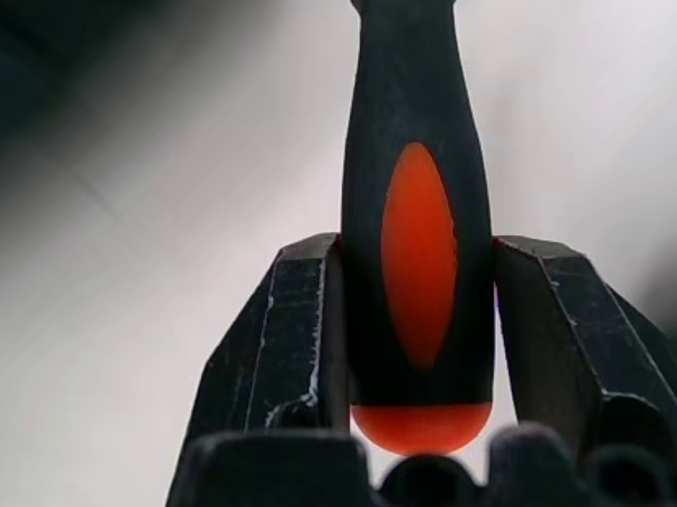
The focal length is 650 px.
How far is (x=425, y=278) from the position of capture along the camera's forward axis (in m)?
0.094

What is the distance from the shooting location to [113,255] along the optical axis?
16.8cm

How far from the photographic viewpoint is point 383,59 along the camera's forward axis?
4.00 inches

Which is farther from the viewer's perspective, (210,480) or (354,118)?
(354,118)

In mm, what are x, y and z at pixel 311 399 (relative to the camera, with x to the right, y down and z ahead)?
(-3, 14, 63)

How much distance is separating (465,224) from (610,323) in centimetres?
3.1

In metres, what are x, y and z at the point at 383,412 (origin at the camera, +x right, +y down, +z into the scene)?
(0.007, 0.024, 0.097)

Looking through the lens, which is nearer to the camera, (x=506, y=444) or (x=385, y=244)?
(x=506, y=444)

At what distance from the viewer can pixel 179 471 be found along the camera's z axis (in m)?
0.064

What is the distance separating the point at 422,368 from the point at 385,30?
5.4cm

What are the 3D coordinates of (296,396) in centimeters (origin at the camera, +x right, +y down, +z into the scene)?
(-0.4, 1.4, 6.3)

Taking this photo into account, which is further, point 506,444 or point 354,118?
point 354,118

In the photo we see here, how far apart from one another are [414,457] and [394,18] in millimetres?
71

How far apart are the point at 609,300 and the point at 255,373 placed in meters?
0.041

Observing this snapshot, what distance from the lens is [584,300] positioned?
7.4 cm

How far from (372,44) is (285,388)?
62 millimetres

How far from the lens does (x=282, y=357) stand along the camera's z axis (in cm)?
6.8

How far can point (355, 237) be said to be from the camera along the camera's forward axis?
0.319 ft

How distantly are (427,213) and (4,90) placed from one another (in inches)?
4.63

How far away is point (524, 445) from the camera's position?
0.059 metres

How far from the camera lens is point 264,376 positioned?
6.6 cm
